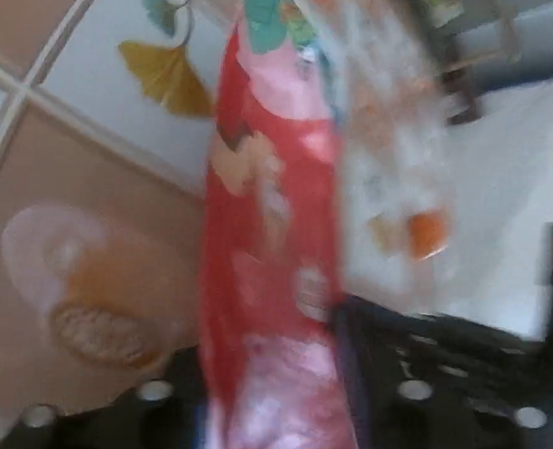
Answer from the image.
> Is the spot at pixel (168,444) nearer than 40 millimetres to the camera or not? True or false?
false
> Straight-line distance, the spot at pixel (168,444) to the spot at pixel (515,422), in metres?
0.070 metres
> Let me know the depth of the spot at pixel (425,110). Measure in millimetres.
Maybe 466 millimetres.
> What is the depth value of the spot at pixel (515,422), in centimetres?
Looks like 6.1 centimetres.
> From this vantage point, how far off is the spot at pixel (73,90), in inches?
About 4.2 inches.
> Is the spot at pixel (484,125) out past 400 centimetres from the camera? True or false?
false
